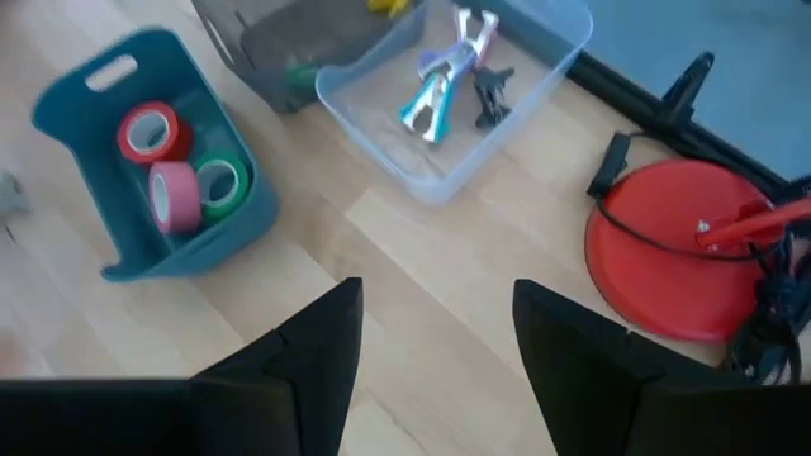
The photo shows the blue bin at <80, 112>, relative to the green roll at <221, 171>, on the left.
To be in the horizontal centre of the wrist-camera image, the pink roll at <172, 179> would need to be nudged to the right.
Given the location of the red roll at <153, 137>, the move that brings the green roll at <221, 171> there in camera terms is 2.8 inches to the left, 1.4 inches up and 0.5 inches forward.
